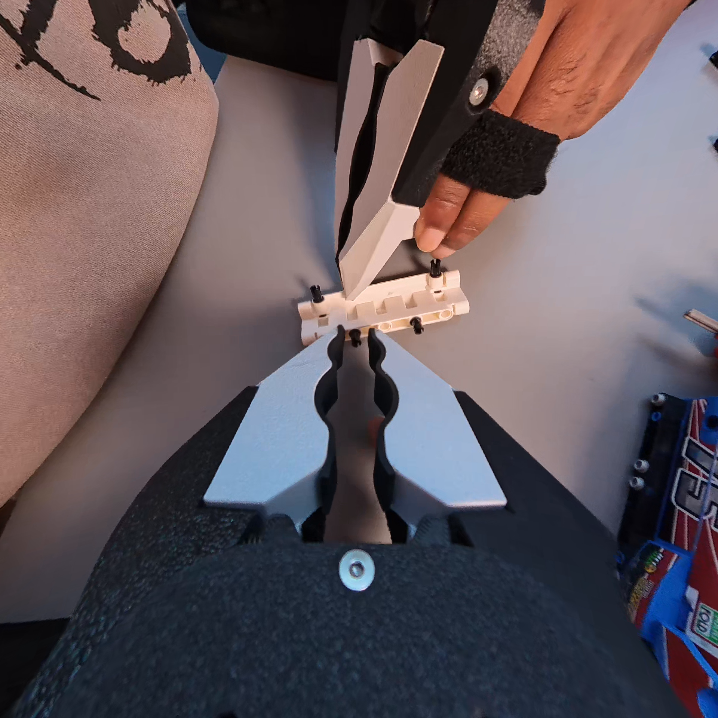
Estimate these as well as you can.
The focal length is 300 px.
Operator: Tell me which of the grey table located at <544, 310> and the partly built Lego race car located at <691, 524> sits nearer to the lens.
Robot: The partly built Lego race car.
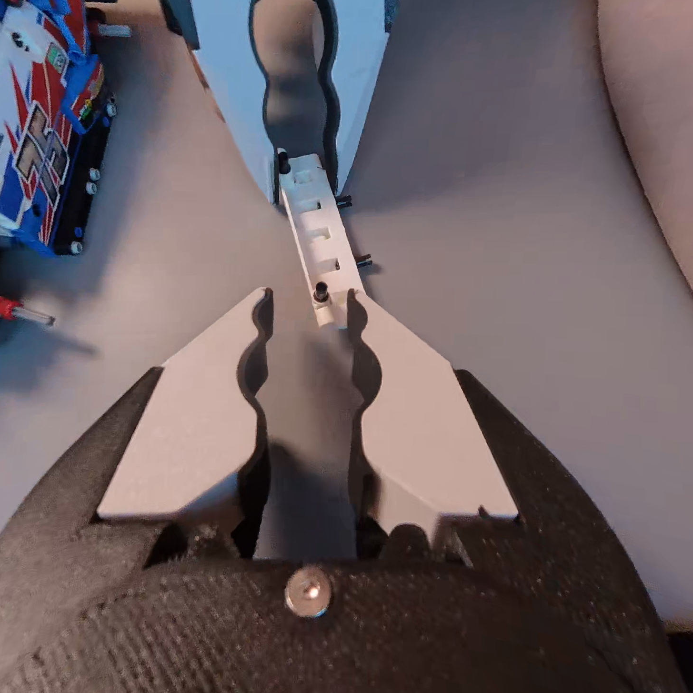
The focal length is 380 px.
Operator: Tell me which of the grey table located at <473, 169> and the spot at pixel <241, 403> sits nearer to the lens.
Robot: The spot at pixel <241, 403>.
